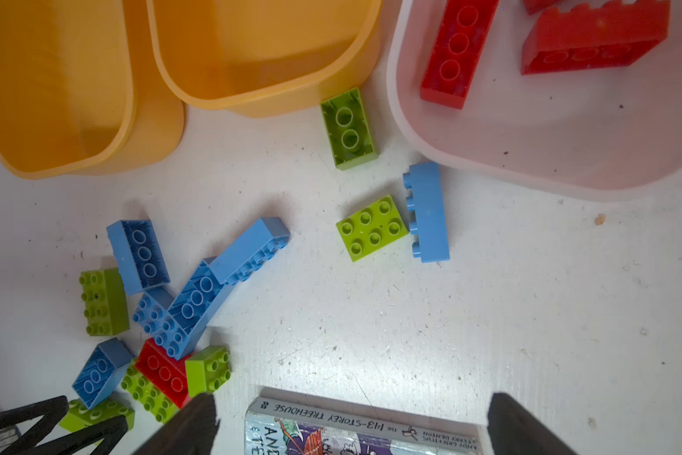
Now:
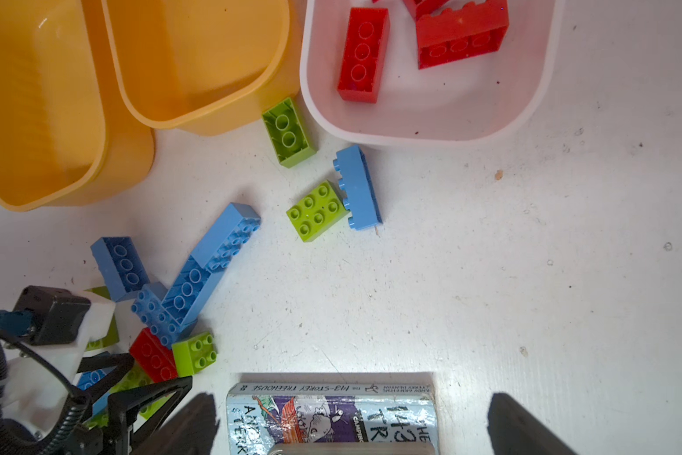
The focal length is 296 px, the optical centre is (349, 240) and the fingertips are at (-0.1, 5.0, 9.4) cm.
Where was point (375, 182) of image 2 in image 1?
[446, 205]
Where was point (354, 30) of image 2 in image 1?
[453, 14]
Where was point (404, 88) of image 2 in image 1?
[499, 96]
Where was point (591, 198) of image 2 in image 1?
out of view
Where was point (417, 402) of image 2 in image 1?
out of view
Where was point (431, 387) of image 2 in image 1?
[477, 442]
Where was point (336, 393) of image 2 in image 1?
[369, 432]
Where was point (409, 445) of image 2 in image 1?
out of view
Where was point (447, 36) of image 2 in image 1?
[576, 41]
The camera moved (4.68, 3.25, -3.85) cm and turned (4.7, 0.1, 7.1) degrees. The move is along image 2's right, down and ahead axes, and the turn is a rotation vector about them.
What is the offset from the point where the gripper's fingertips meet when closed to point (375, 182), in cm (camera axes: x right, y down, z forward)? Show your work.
Match in image 1: (446, 205)
Lens distortion: small
Without the rotation = (446, 205) rotated by (-4.7, -0.1, -7.1) degrees = (441, 218)
Parallax in x = 441 − 375 = 66 px
Pixels from centre = 441 − 349 = 92 px
Depth = (focal length × move right − pixels from centre × move ahead) / parallax = (296 × 4.68 − 92 × (-3.85)) / 66 = (1385.28 − (-354.2)) / 66 = 1739.48 / 66 = 26.4 cm
Right of the camera ≈ 2.4 cm
Down from the camera ≈ -4.8 cm
From the fingertips = (right, down, depth) − fingertips = (2.4, -4.8, 26.4) − (-0.1, 5.0, 9.4) = (2.5, -9.8, 17.0) cm
If I closed now, would that point be between the fingertips? no
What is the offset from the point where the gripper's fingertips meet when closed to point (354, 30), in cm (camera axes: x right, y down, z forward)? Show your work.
Match in image 1: (453, 14)
Lens distortion: small
Without the rotation = (453, 14) rotated by (-4.7, -0.1, -7.1) degrees = (421, 40)
Parallax in x = 421 − 354 = 67 px
Pixels from centre = 421 − 349 = 72 px
Depth = (focal length × move right − pixels from centre × move ahead) / parallax = (296 × 4.68 − 72 × (-3.85)) / 67 = (1385.28 − (-277.2)) / 67 = 1662.48 / 67 = 24.8 cm
Right of the camera ≈ 0.5 cm
Down from the camera ≈ -16.5 cm
From the fingertips = (right, down, depth) − fingertips = (0.5, -16.5, 24.8) − (-0.1, 5.0, 9.4) = (0.6, -21.5, 15.4) cm
If I closed now, would that point be between the fingertips? no
